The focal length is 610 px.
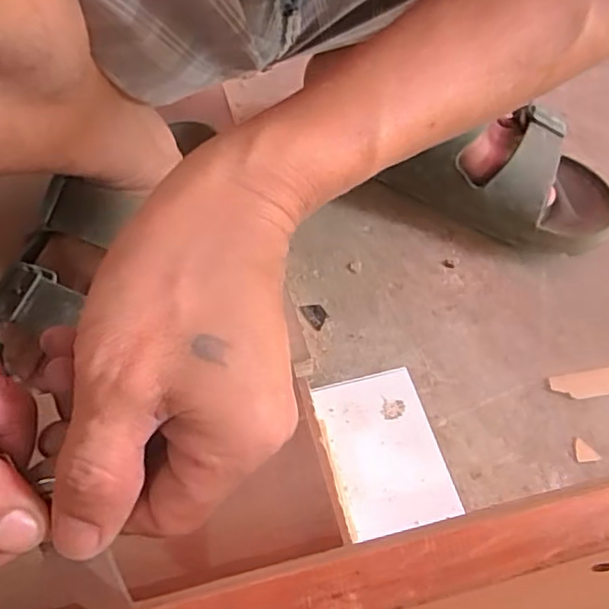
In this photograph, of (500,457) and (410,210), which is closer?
(500,457)

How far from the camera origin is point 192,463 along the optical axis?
0.181 meters

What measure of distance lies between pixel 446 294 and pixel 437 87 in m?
0.283

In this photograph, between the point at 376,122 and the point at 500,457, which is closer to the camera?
the point at 376,122

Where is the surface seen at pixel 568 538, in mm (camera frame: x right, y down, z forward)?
(96, 85, 213)

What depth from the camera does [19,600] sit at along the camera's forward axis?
9.80 inches

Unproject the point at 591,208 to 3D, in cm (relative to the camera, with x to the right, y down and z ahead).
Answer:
(23.2, -7.6, 48.8)

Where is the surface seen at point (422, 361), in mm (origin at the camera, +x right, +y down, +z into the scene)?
(85, 42, 433)

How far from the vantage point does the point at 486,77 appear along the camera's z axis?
0.696 ft

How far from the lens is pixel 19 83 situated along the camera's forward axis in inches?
9.06

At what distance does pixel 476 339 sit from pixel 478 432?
0.077m

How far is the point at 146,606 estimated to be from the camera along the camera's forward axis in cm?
20.1

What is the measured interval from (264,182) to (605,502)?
0.168 m

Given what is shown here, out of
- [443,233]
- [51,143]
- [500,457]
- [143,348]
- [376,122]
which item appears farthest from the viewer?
[443,233]

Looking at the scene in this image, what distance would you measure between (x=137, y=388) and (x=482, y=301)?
13.82 inches

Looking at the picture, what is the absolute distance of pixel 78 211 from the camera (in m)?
0.388

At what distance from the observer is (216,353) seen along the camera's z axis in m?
0.176

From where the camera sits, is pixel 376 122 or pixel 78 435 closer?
pixel 78 435

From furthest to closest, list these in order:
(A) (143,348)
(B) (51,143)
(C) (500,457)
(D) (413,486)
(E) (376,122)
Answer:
(C) (500,457) > (D) (413,486) > (B) (51,143) > (E) (376,122) > (A) (143,348)

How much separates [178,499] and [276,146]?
0.368 feet

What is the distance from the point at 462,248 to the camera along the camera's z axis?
50.2 cm

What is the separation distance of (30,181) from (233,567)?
0.410m

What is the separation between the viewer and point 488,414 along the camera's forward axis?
15.95 inches
